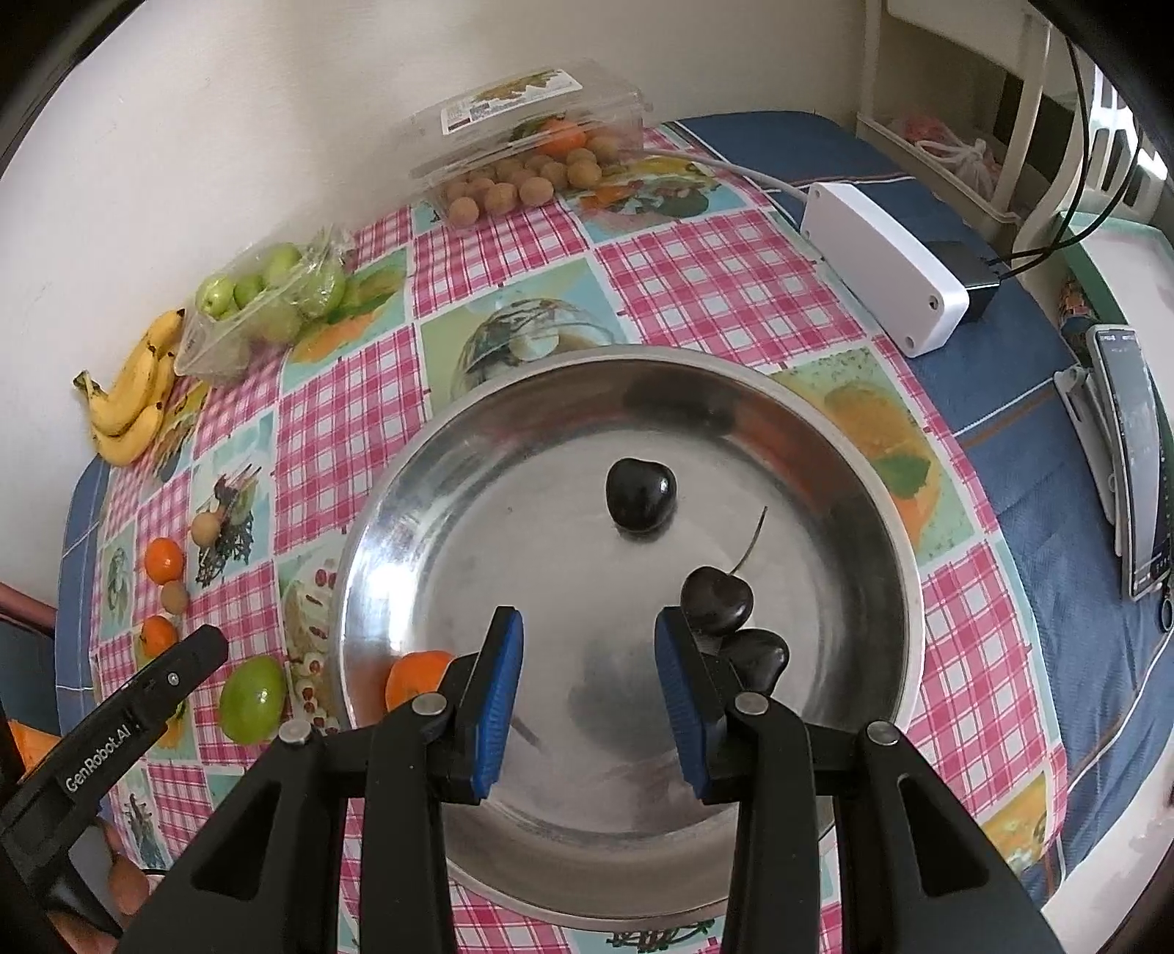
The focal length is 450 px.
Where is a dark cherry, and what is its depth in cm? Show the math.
Location: (642, 488)
Opposite edges: (640, 460), (640, 533)
Apparent size = 533 - 460 = 73 px
True size ≈ 2.9 cm
Depth = focal length · true size / apparent size = 450 · 2.9 / 73 = 17.9 cm
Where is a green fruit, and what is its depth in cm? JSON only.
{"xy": [250, 697], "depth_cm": 17.1}
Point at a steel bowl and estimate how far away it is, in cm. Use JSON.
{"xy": [593, 833], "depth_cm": 14.8}
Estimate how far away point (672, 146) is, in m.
0.302
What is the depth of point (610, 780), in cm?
15.7
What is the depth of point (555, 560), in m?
0.194
